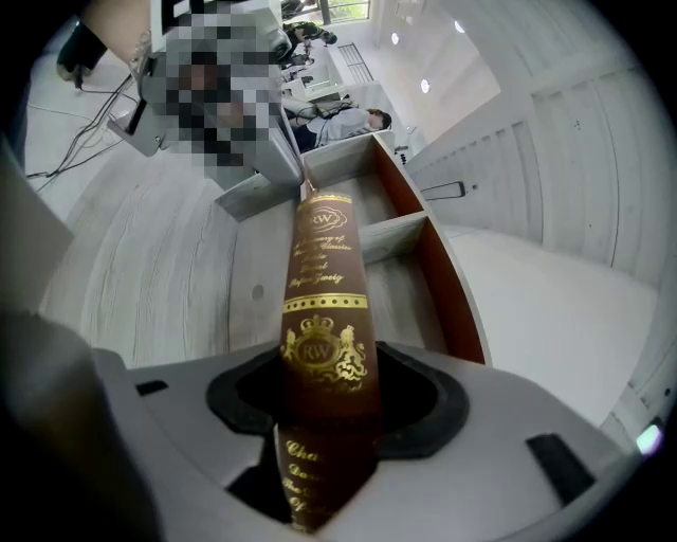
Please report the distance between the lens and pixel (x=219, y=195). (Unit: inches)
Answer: 17.3 in
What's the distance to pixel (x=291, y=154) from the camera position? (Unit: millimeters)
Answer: 110 mm
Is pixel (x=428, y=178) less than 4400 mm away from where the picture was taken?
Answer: yes
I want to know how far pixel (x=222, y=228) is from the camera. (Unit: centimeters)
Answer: 46.5 cm
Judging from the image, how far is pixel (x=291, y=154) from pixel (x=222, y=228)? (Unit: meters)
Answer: 0.502 m
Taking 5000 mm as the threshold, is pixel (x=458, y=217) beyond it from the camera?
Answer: no
